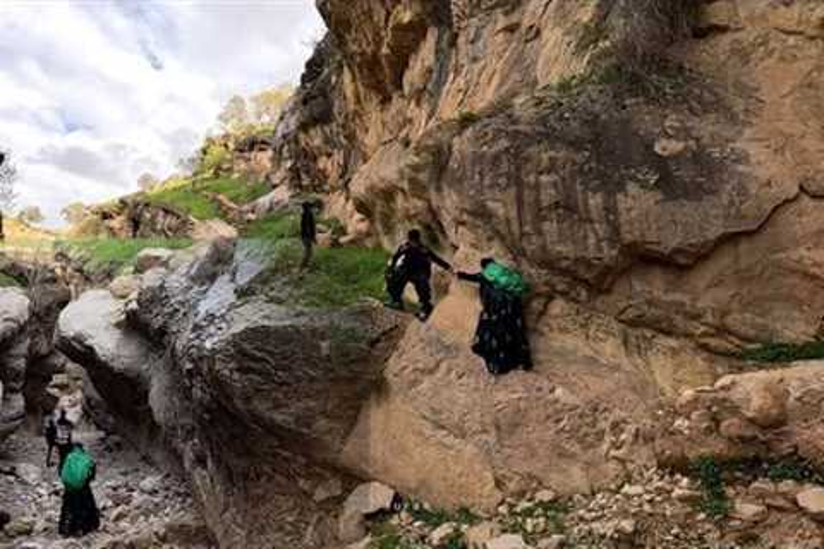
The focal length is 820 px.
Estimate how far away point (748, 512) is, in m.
8.25
